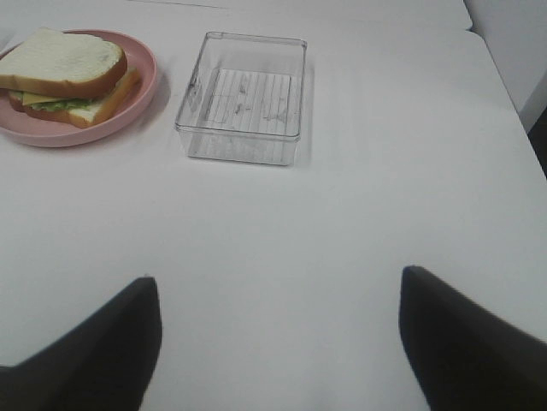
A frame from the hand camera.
Of the two, the surface at [258, 79] and the sandwich at [68, 74], the farther is the surface at [258, 79].
The depth of the surface at [381, 229] is 42.3 cm.
Of the two, the surface at [244, 335] and the surface at [276, 144], the farther is the surface at [276, 144].
The surface at [326, 211] lies at roughly 43.4 cm from the camera.
The distance separating the surface at [258, 79] and the surface at [245, 146] is roughly 15.6 cm.
